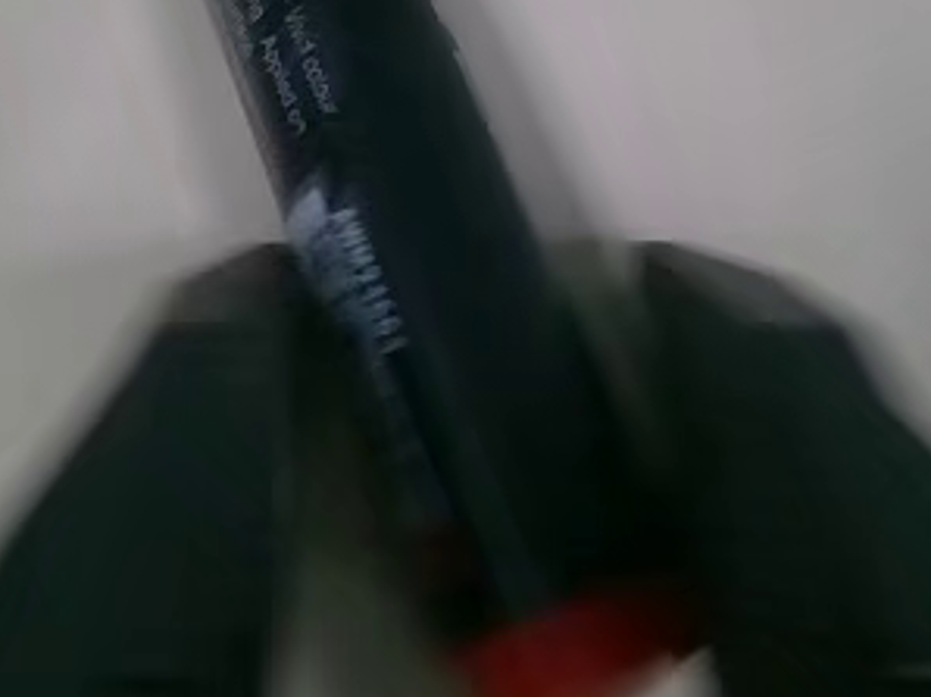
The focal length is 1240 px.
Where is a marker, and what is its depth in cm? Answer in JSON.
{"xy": [529, 539], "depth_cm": 8.1}
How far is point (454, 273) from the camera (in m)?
0.088
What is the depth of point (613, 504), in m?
0.083
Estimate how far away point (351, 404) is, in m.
0.091
